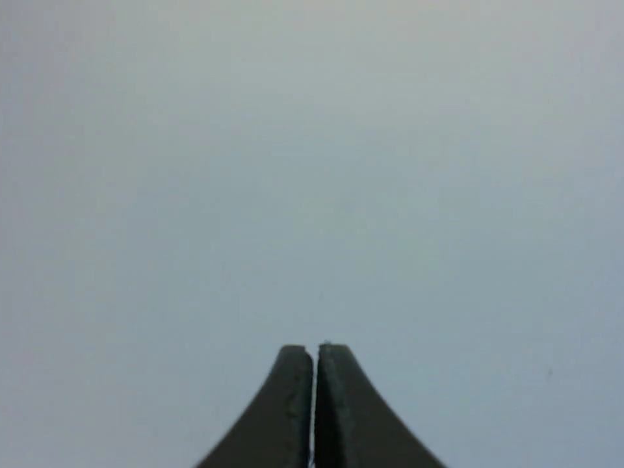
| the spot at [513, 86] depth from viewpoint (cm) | 59.7 |
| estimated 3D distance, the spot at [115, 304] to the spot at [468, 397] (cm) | 36.4 |
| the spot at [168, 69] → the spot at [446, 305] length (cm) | 35.9 |
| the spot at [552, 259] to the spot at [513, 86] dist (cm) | 18.2 |
